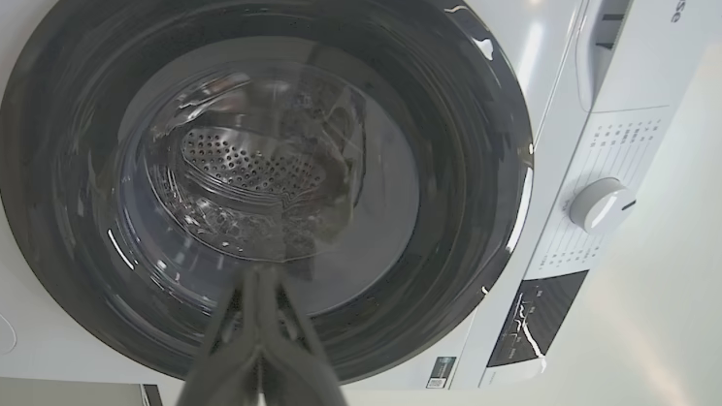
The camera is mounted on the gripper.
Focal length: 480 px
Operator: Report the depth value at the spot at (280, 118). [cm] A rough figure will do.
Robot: Roughly 44 cm.
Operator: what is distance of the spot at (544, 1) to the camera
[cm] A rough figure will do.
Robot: 38 cm from the camera.
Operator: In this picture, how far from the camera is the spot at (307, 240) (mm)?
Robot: 527 mm from the camera.
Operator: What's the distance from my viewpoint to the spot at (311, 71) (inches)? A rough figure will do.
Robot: About 15 in from the camera.
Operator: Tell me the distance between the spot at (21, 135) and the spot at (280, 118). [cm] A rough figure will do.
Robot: Around 23 cm.
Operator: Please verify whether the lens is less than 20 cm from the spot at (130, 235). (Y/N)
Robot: N
